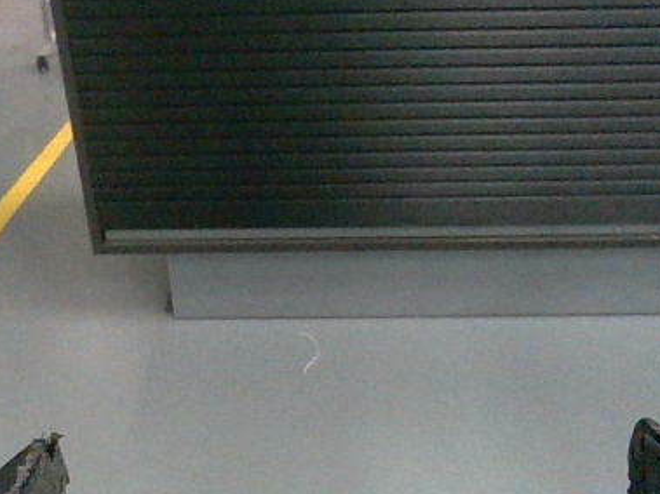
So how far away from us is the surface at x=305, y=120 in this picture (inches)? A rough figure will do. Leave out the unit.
35
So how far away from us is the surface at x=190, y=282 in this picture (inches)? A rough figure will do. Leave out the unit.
41
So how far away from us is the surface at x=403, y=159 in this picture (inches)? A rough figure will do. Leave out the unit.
36
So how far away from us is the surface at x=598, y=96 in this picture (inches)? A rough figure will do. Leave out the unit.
36
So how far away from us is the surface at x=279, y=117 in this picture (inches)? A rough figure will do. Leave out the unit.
35
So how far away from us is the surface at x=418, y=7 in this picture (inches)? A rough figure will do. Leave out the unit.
33
